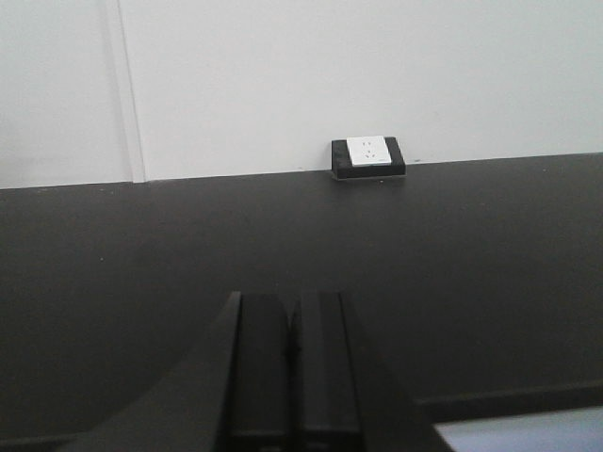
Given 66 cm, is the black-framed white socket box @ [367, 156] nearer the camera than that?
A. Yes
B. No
B
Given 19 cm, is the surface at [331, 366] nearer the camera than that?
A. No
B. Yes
B
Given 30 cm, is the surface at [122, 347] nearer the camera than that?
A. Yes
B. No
B
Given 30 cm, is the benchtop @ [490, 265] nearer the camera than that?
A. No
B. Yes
A
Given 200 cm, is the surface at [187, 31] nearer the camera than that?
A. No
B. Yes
B
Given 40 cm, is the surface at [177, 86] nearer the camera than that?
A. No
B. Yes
A
